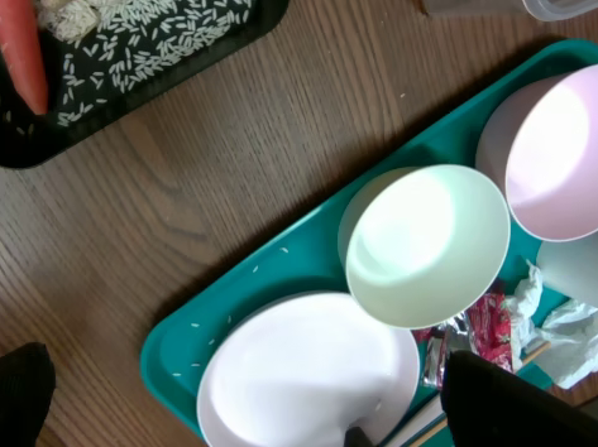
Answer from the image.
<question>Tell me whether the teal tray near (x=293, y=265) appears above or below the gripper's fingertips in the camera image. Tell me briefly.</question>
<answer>The teal tray near (x=293, y=265) appears above the gripper's fingertips in the camera image.</answer>
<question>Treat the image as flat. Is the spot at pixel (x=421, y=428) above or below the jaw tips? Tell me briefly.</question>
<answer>The spot at pixel (x=421, y=428) appears below the jaw tips in the image.</answer>
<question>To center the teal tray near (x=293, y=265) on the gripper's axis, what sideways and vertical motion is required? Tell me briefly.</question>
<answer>It's 3 centimetres right and 9 centimetres down.</answer>
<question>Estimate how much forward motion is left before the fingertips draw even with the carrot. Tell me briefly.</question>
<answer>About 16 centimetres.</answer>
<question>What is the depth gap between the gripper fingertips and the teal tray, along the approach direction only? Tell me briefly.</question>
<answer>I'd say 19 centimetres.</answer>
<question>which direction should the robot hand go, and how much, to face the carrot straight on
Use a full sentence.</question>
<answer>Move 12 centimetres left and 5 centimetres up to align with the carrot.</answer>
